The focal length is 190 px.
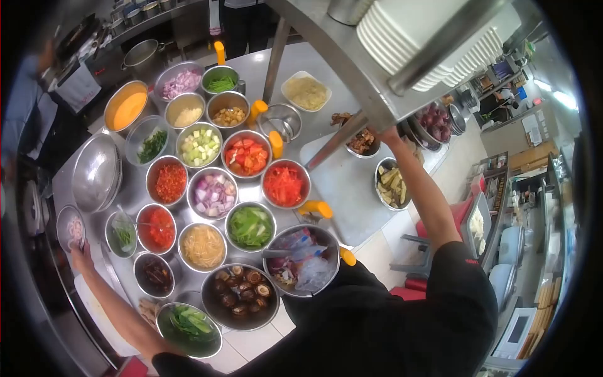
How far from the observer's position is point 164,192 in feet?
1.416

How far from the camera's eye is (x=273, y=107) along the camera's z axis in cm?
48.4

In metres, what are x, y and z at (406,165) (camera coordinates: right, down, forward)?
(0.256, -0.032, 0.383)

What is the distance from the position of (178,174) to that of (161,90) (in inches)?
11.91

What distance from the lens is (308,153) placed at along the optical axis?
56.1 centimetres

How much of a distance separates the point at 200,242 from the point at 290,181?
28.0 centimetres

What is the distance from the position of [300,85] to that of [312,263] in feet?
1.742

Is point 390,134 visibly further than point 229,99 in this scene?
No

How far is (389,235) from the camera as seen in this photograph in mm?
1533

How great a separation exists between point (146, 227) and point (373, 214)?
681 mm

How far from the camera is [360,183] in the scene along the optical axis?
0.581 meters

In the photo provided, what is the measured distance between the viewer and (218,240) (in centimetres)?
41.4

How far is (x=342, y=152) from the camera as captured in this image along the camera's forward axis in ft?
1.973

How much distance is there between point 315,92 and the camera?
1.874 feet

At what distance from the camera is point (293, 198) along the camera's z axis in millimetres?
511

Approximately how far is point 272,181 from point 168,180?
0.957 feet

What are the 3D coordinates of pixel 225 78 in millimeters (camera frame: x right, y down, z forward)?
(-227, -340, 553)

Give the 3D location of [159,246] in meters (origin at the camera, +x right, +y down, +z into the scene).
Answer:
(-0.361, 0.178, 0.405)

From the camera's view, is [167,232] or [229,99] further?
[229,99]

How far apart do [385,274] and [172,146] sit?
72.53 inches
